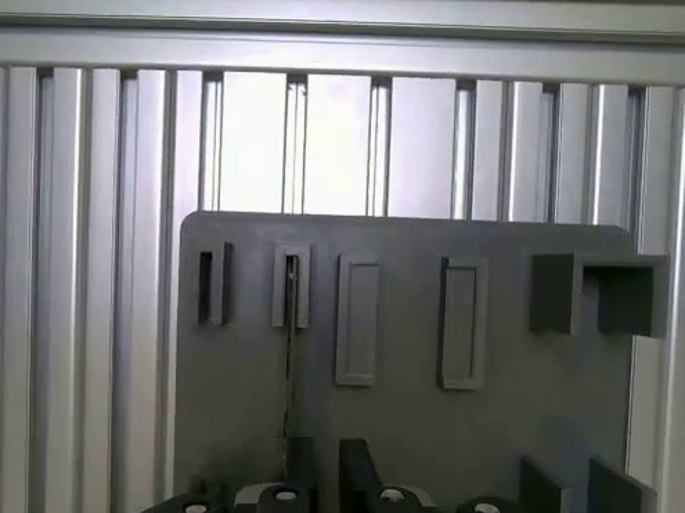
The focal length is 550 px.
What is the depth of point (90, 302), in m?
0.26
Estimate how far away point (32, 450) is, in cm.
26.0
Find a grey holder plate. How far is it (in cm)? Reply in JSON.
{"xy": [450, 412], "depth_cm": 24.9}
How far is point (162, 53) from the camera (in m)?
0.26
